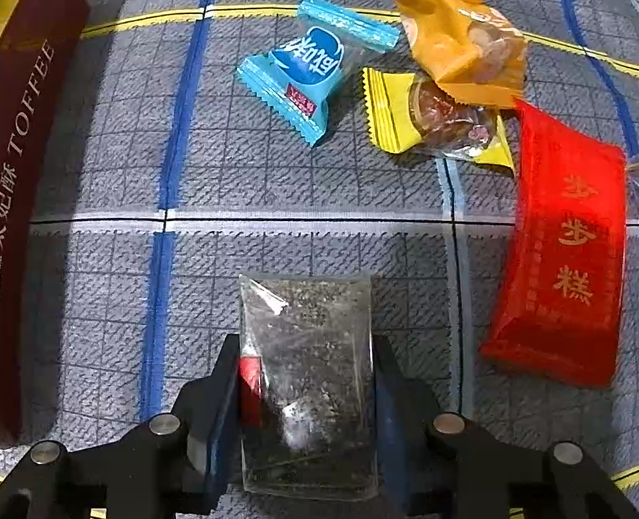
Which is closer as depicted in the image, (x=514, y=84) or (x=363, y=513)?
(x=363, y=513)

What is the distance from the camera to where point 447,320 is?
0.132 m

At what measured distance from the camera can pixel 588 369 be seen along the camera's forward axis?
0.123m

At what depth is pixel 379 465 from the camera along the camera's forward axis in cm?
9.1

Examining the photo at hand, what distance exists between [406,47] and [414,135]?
0.065m

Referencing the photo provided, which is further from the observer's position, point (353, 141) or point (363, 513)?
point (353, 141)

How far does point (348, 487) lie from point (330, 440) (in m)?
0.015

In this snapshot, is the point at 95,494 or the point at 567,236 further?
the point at 567,236

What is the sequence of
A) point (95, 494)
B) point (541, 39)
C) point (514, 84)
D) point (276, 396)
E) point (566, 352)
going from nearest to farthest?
point (95, 494) → point (276, 396) → point (566, 352) → point (514, 84) → point (541, 39)

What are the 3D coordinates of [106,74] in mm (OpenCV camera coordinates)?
(-98, -85, 155)

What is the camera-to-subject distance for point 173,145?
14.5 centimetres

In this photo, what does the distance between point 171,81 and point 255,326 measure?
0.115 metres

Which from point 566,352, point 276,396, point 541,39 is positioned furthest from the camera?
point 541,39

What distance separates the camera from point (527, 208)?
13.1 cm

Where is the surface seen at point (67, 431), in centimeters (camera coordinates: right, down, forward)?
(-8.8, 6.2, 11.5)

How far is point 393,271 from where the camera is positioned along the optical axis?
0.136 m

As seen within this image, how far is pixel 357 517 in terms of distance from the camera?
0.113m

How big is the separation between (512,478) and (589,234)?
105 millimetres

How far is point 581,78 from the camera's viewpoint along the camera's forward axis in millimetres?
164

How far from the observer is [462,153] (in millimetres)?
144

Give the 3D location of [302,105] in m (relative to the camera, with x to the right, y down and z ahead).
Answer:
(-0.006, -0.056, 0.141)

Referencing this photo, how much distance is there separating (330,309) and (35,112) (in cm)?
14.6

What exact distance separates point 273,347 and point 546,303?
0.091 meters
